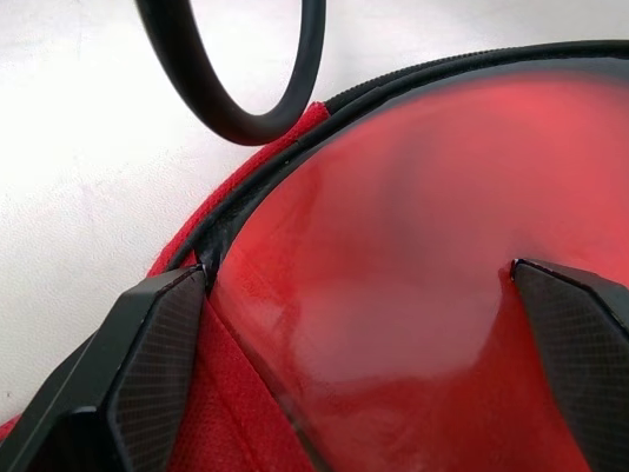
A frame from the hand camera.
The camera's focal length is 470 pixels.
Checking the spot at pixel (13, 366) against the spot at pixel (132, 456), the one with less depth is the spot at pixel (132, 456).
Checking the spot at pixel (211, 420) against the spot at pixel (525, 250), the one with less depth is the spot at pixel (211, 420).
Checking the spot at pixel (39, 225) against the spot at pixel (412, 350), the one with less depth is the spot at pixel (412, 350).
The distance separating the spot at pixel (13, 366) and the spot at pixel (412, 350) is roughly 3 in.
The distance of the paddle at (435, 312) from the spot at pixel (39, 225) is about 4 in.
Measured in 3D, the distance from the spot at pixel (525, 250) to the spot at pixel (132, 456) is 3 in.
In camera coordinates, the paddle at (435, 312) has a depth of 4 in.
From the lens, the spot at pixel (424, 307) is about 4 in away.
